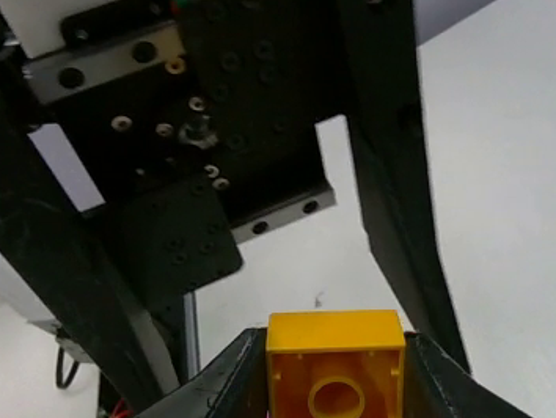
Input: Now determine: the spot at pixel [124, 117] or the spot at pixel [520, 304], which is farther from the camera? Tell me briefly.
Output: Looks like the spot at pixel [520, 304].
Input: Distance of the spot at pixel [167, 247] from the lens? I need it in centimetres. Answer in a sentence.
Output: It's roughly 20.7 cm from the lens.
Input: Range to the spot at pixel [112, 128]? I need it in centimetres. Tell me briefly.
Output: 18.9 cm.
Input: What is the depth value of the spot at pixel [435, 24]? I need it in centimetres. Tell me briefly.
Output: Maybe 77.5 cm.
